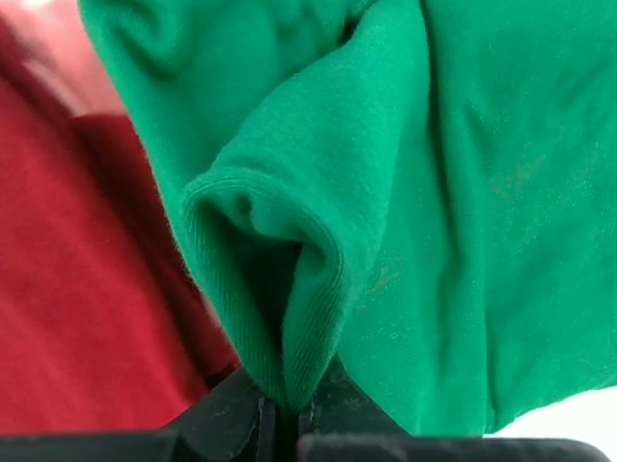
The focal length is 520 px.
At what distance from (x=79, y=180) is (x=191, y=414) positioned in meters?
0.130

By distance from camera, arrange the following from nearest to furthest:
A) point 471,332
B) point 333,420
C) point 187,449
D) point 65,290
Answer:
1. point 187,449
2. point 333,420
3. point 471,332
4. point 65,290

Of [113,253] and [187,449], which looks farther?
[113,253]

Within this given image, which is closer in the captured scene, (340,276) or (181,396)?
(340,276)

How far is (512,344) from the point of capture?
0.188 m

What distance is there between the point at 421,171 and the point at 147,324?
0.122m

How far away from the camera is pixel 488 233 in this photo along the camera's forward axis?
179mm

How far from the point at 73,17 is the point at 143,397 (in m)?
0.158

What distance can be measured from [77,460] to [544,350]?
7.43 inches

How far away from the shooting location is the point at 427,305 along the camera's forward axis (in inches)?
6.73

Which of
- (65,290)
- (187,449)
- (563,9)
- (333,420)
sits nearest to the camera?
(187,449)

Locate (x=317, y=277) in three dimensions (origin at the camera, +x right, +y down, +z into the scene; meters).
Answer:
(0.002, 0.008, 0.092)

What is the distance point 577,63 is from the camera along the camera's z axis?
6.40 inches

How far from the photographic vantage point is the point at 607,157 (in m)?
0.173

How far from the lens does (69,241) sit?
7.63 inches

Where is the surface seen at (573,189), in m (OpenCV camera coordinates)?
(0.091, -0.014, 0.177)

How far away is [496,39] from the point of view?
15.8 cm

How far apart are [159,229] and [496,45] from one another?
136 mm

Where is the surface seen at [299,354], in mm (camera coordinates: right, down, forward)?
(-2, 23, 94)

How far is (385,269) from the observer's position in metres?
0.156

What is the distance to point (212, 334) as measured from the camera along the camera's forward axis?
0.219m

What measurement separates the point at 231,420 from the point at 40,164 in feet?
0.460

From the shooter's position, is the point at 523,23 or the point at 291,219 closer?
the point at 291,219
